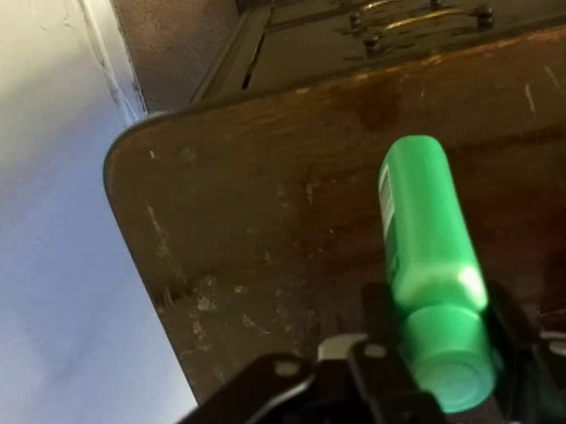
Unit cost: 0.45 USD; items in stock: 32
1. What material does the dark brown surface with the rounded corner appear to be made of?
It appears to be wood.
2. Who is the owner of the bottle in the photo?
The photo does not reveal the owner.
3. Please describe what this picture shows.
The picture shows a green bottle with a green cap held near a black gripper above a scratched, dark brown surface with a rounded corner, with metal handles visible at the top.
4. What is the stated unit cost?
0.45 USD
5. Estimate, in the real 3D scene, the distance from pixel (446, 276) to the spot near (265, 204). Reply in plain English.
From pixel (446, 276) to the spot near (265, 204) it is 14.1 centimetres.
